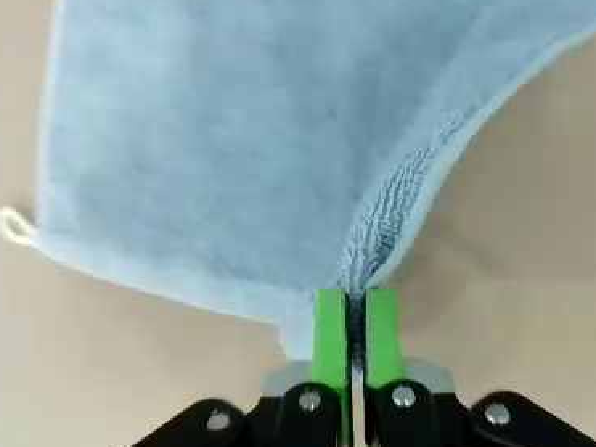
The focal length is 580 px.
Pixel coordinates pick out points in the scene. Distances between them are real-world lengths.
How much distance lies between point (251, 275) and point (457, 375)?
0.12 metres

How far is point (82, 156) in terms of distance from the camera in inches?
12.41

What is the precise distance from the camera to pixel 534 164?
0.24 metres

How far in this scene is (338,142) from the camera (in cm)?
26.9

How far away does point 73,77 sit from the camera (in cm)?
30.8

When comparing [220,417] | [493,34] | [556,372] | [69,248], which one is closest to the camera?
[220,417]

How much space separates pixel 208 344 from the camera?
31.3 centimetres

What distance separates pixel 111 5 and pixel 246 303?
6.90 inches

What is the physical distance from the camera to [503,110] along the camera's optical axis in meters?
0.24

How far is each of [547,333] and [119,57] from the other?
0.26 meters

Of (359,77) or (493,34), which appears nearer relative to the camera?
(493,34)

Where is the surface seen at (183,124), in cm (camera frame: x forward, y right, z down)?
(29.2, -5.9, -5.0)

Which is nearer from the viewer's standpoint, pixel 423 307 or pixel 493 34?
pixel 493 34

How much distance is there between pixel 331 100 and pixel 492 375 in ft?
0.51

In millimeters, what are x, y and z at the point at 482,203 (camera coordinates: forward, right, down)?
(255, 83, -8)

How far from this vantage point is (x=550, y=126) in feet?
0.79

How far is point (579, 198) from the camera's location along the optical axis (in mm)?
241

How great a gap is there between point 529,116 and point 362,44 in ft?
0.27

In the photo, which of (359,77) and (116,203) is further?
(116,203)

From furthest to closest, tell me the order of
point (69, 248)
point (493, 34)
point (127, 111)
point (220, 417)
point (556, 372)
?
point (69, 248)
point (127, 111)
point (556, 372)
point (493, 34)
point (220, 417)

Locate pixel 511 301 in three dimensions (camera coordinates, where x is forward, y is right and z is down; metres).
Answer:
(0.260, 0.099, 0.038)

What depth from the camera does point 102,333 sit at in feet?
1.10

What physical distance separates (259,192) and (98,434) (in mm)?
205
